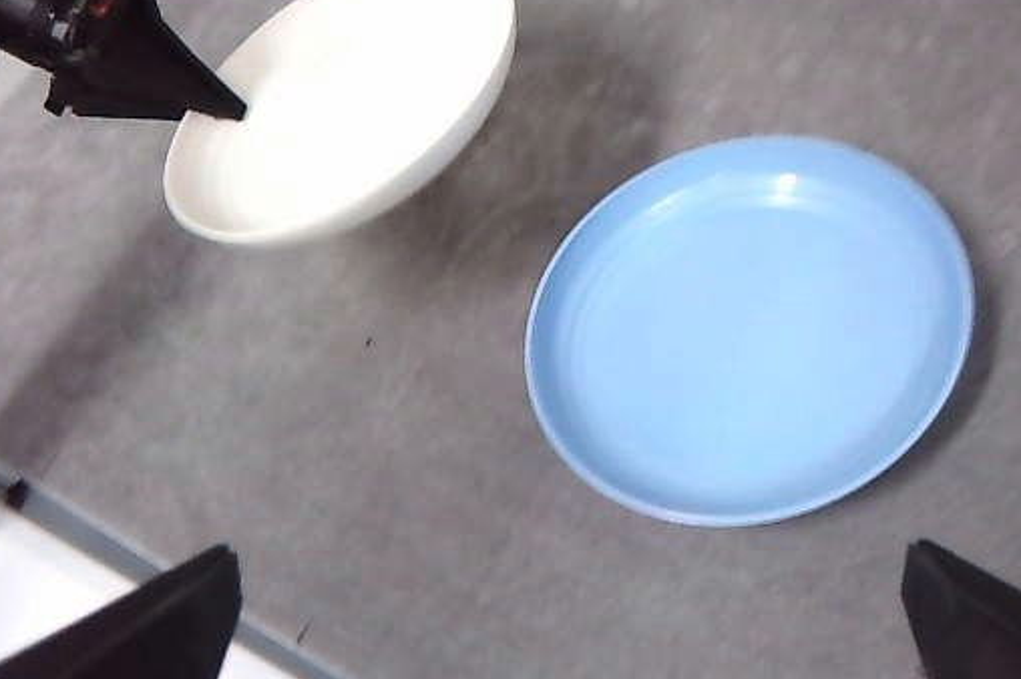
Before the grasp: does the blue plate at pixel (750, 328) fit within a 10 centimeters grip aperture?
No
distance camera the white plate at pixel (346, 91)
About 47.9 centimeters
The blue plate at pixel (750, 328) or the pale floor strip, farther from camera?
The pale floor strip
